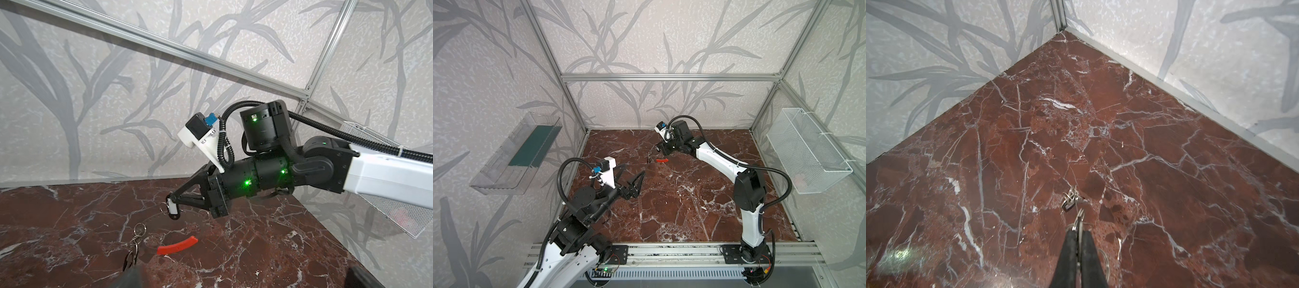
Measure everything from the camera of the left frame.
Q: Looking at this frame, should the TCP go left to align with the held key near (172, 209)?
1. No 2. Yes
A: 2.
Q: How much approach distance remains between the fingertips and the held key near (172, 209)?
1. 13 cm 2. 41 cm 3. 23 cm 4. 8 cm
A: 3.
